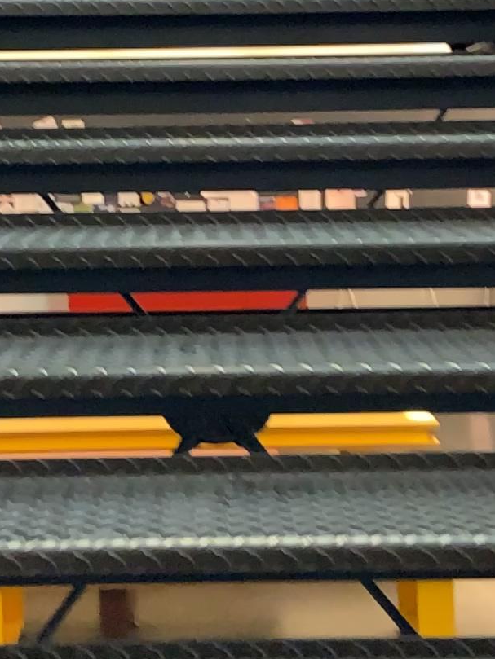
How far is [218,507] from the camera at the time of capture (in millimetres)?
1791

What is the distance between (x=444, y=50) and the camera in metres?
3.05

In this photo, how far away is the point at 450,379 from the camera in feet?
6.41

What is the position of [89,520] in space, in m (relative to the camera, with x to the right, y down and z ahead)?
(-0.21, 0.25, 1.76)

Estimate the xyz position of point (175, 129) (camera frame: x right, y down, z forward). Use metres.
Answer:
(-0.15, -0.40, 2.60)

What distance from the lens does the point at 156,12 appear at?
125 inches

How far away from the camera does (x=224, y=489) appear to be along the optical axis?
1.84 metres

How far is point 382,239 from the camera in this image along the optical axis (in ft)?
7.47

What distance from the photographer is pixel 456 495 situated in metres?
1.79

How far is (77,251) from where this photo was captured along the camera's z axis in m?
2.24

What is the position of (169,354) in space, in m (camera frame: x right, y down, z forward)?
(-0.12, 0.04, 1.99)

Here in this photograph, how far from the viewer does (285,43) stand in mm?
3083
